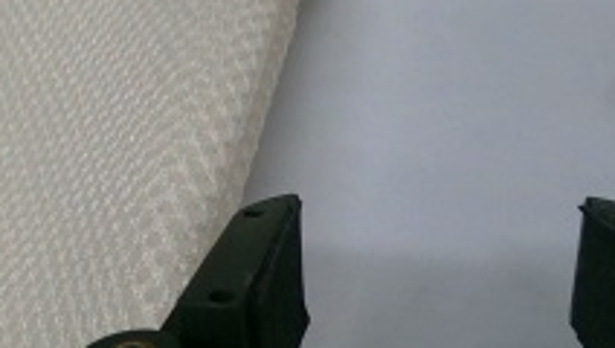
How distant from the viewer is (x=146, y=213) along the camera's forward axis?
0.151m

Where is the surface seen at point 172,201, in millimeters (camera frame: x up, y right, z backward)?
(-7, -30, -149)

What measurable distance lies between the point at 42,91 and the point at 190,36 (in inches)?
1.78

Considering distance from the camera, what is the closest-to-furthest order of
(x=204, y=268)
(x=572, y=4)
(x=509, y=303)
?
1. (x=204, y=268)
2. (x=509, y=303)
3. (x=572, y=4)

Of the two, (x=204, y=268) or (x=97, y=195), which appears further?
(x=97, y=195)

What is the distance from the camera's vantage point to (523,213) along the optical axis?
13.7 cm

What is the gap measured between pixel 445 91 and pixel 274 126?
0.149 feet

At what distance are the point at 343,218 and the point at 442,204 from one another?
2.3cm

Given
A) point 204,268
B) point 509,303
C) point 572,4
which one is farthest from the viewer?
point 572,4

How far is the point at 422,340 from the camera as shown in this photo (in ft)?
0.402

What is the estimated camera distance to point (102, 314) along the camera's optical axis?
0.446ft

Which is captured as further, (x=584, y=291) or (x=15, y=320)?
(x=15, y=320)

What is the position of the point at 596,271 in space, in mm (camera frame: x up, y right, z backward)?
(-14, 42, -87)

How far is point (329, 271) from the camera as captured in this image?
0.448 ft

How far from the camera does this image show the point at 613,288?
82 mm

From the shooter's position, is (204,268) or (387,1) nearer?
(204,268)

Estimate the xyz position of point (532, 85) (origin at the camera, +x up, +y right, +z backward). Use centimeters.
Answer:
(2.3, 5.9, -16.1)

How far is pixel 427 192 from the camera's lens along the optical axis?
0.145m

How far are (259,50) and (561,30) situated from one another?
83 mm

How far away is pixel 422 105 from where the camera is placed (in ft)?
0.532

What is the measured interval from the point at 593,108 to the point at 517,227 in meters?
0.042

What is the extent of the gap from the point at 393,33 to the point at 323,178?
55mm

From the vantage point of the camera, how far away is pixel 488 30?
0.579 feet
